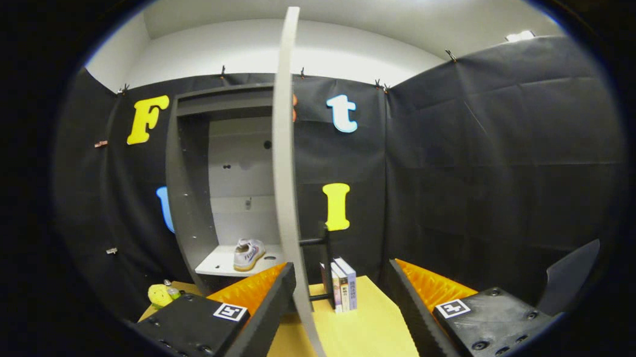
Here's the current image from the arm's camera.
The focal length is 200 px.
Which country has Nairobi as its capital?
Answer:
Kenya
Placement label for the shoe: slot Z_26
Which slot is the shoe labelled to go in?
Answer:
Slot Z_26
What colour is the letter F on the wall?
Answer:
The letter F is yellow.
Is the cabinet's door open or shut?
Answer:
The cabinet's door is open.
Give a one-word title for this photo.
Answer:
Cabinet
The cabinet shelf located at [216, 264] further away than the point at [263, 57]? (yes/no)
Answer:
no
